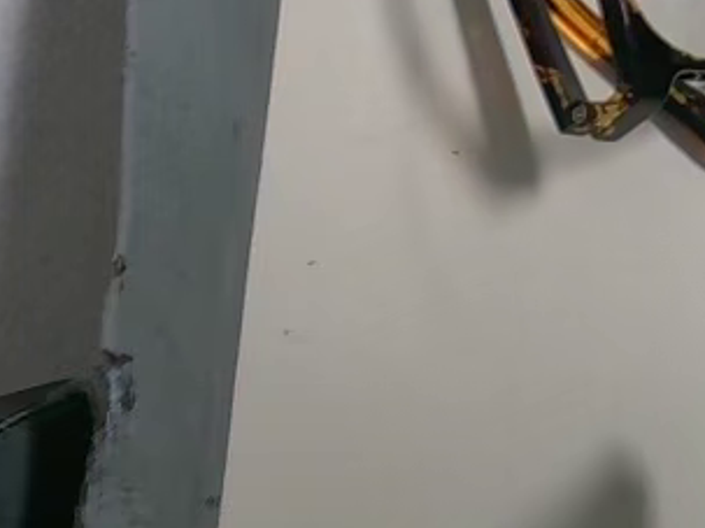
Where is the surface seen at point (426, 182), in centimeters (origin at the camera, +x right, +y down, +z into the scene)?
(1.0, -1.1, 12.5)

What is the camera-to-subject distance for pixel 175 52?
0.276ft

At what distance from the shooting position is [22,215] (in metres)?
0.12

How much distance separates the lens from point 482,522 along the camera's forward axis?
0.11m

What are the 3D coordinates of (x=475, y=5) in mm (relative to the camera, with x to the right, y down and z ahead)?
(18, -37, 134)

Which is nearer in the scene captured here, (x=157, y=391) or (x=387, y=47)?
(x=157, y=391)

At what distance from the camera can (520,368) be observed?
0.12 meters

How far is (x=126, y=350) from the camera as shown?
0.07 meters

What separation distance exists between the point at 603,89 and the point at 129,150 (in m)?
0.08

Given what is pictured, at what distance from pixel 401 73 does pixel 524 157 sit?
0.02 metres

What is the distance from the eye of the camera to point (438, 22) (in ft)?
0.44

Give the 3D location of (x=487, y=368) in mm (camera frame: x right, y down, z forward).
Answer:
(17, 13, 117)

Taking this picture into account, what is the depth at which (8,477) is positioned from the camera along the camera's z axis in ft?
0.24

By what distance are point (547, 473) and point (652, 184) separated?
0.04 m

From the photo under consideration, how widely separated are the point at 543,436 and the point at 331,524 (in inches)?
1.14

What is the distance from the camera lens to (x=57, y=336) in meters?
0.11

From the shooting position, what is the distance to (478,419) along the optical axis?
0.12 m

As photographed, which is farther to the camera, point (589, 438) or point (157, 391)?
point (589, 438)

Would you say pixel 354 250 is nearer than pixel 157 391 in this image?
No

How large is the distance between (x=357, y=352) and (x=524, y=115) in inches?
1.64

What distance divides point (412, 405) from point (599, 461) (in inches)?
0.96
